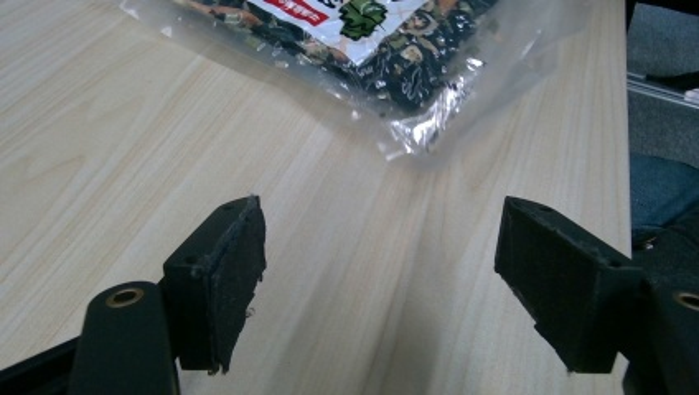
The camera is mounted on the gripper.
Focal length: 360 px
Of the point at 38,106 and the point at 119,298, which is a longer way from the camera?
the point at 38,106

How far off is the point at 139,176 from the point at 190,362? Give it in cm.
roughly 11.4cm

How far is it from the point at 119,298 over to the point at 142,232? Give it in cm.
roughly 8.7cm

